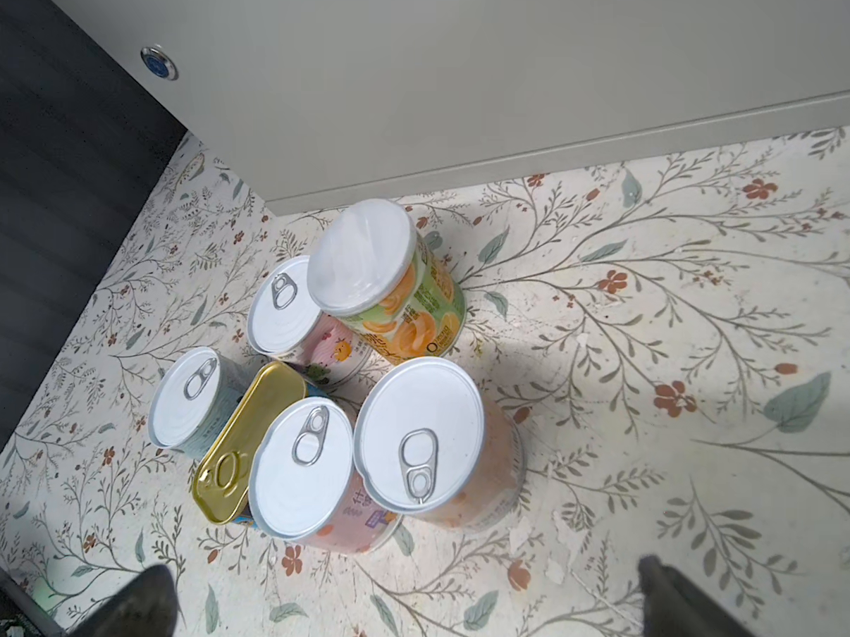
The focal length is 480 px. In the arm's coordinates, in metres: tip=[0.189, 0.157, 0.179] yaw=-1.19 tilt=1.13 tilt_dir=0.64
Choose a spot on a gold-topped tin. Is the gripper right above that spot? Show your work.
Gold-topped tin: pixel (278, 387)
Spot straight below the gripper: (587, 633)
Gap right in the image: about -0.167 m
Gap up in the image: about 0.138 m
Image right, in the arm's axes = (cos(yaw), sin(yaw)) = (cos(-1.19), sin(-1.19)) = (0.372, -0.928)
Image up, in the arm's axes = (-sin(yaw), cos(yaw)) = (0.928, 0.372)
Move = gap right * image right + gap up * image up = -0.167 * (0.372, -0.928) + 0.138 * (0.928, 0.372) = (0.066, 0.206) m
New position = tip + move = (0.189, 0.157) + (0.066, 0.206) = (0.255, 0.363) m
Distance to move = sqrt(0.066^2 + 0.206^2) = 0.216 m
Lined up (within 0.02 m)? 0.216 >= 0.02, so no
